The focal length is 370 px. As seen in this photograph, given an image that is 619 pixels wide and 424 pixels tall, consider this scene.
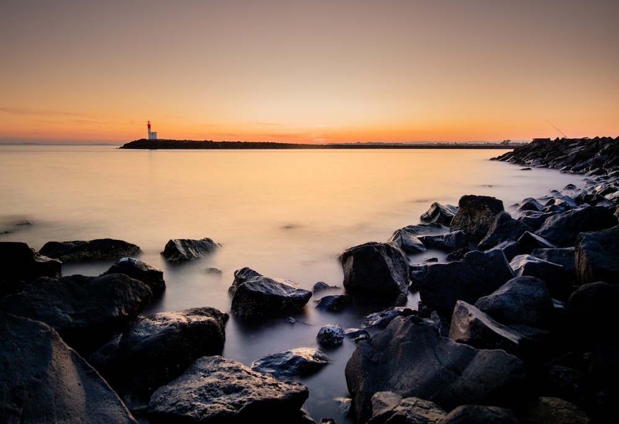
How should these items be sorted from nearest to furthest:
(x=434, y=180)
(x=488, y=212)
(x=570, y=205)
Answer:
(x=488, y=212), (x=570, y=205), (x=434, y=180)

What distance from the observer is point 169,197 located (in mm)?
13344

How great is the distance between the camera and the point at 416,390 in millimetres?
2252

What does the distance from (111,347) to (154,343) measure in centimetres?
40

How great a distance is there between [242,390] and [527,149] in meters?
45.6

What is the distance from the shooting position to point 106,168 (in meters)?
25.0

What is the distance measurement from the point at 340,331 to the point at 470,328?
1.35 meters

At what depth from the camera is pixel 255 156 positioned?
2032 inches

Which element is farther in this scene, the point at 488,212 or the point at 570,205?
the point at 570,205

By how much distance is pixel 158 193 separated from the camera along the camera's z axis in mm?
14164

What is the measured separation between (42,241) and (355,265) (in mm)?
6661

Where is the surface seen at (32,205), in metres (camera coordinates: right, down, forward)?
(-8.43, -0.20, 11.16)

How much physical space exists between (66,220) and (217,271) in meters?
6.25

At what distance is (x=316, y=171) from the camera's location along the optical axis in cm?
2739

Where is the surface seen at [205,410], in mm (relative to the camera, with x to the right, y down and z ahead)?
(-597, 1133, 2102)

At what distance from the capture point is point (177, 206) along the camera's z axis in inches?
460

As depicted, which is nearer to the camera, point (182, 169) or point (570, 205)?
point (570, 205)

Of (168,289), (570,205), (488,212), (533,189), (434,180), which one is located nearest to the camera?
(168,289)

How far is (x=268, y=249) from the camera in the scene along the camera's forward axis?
706 cm

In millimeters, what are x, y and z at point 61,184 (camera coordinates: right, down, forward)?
(-10904, -1212, 16141)

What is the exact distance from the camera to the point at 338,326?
3.59 m

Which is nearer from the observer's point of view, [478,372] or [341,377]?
[478,372]

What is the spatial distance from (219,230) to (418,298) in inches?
216
